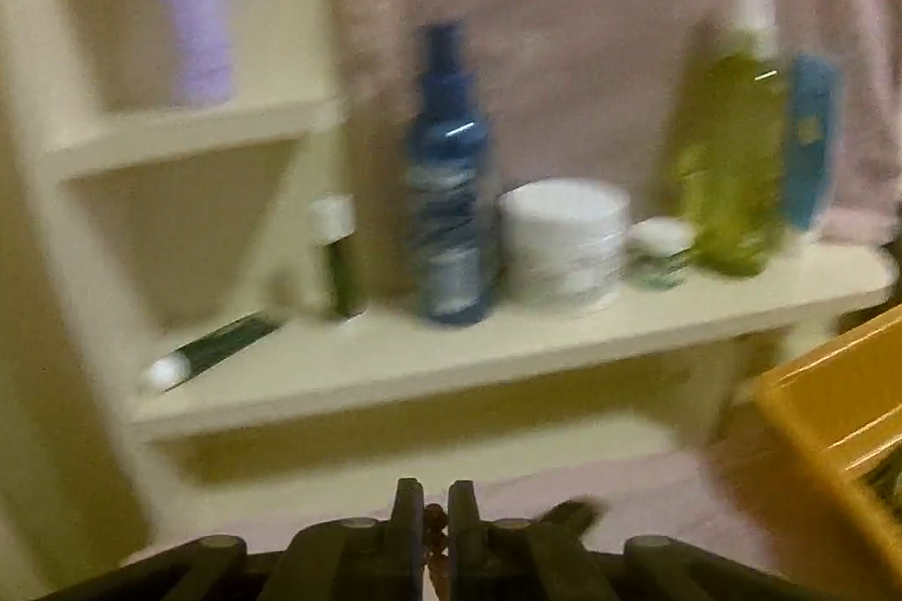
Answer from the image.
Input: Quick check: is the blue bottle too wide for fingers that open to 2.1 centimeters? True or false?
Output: True
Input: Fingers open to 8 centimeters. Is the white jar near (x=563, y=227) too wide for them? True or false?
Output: False
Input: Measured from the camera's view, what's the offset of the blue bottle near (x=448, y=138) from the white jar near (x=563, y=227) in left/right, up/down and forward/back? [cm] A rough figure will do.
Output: Left by 6 centimeters, up by 4 centimeters, back by 3 centimeters
